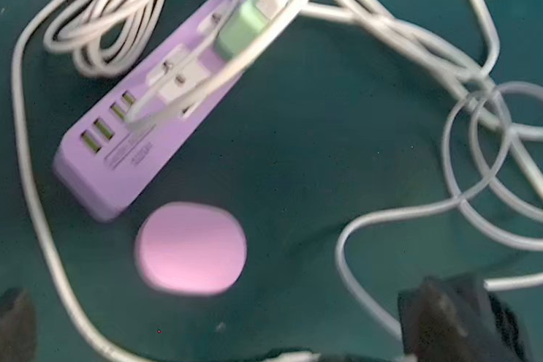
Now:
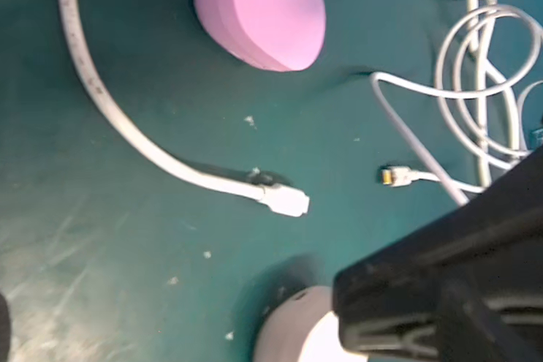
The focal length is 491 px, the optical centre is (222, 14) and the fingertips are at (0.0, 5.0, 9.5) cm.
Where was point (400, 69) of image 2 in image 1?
[392, 197]
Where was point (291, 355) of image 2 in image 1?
out of view
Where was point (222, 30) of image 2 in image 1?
[157, 286]
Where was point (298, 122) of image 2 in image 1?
[277, 306]
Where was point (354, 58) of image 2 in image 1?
[327, 217]
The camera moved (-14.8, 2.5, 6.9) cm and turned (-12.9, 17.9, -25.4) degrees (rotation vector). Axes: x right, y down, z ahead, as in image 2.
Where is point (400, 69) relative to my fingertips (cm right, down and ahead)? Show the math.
Match in image 1: (392, 197)
Lens distortion: small
Corrected for the turn = (392, 197) rotated by (12.9, -17.9, 25.4) degrees = (169, 95)
Shift in x = 169 - 400 = -231 px
Pixels from centre = 169 - 222 = -53 px
Depth = (focal length * move right - pixels from centre * move ahead) / shift = (491 * (-14.8) - (-53) * 6.9) / (-231) = (-7266.8 - (-365.7)) / (-231) = -6901.1 / (-231) = 29.9 cm
Right of the camera ~ 10.8 cm
Down from the camera ~ 3.1 cm
From the fingertips = (right, down, depth) - fingertips = (10.8, 3.1, 29.9) - (0.0, 5.0, 9.5) = (10.8, -1.9, 20.4) cm
Is that point where the fingertips would close? no
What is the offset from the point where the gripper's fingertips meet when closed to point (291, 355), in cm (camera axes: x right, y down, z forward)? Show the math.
Match in image 1: out of view, so can't triangulate
Depth ~ 18.7 cm
Right of the camera ~ 2.6 cm
Down from the camera ~ 12.1 cm
From the fingertips = (right, down, depth) - fingertips = (2.6, 12.1, 18.7) - (0.0, 5.0, 9.5) = (2.6, 7.1, 9.2) cm
Is that point where the fingertips would close? no
